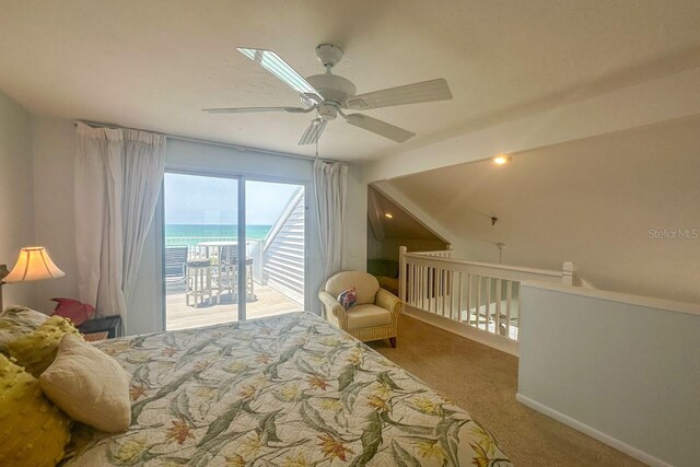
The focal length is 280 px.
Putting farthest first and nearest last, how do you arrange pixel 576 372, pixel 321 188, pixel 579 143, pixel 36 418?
pixel 321 188, pixel 579 143, pixel 576 372, pixel 36 418

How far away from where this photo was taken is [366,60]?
1.58 metres

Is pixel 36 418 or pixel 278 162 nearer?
pixel 36 418

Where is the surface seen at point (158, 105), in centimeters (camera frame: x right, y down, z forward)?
(-153, -102, 220)

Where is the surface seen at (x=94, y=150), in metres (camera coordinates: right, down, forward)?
(-2.39, -0.78, 2.58)

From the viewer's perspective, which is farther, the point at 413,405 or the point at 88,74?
the point at 88,74

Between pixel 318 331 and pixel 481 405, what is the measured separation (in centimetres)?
143

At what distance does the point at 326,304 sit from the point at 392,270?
3.08 meters

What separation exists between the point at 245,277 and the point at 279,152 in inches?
64.5

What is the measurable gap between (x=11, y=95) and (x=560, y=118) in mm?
4117

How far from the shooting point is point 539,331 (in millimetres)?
2170

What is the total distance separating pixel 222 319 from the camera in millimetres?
3404

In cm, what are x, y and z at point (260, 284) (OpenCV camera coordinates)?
(-122, 70, 379)

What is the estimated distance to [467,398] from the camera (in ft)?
7.43

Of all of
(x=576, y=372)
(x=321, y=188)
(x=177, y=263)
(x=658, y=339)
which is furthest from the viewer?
(x=321, y=188)

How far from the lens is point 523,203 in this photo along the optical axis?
11.2 ft

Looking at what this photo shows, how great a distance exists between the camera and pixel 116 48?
4.93 ft

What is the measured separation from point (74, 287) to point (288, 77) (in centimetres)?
302

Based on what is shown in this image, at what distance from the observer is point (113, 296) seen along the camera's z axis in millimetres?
2650

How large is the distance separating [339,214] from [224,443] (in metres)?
3.09

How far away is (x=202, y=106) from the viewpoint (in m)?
2.20

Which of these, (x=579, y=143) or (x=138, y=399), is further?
(x=579, y=143)

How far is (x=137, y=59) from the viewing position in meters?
1.60
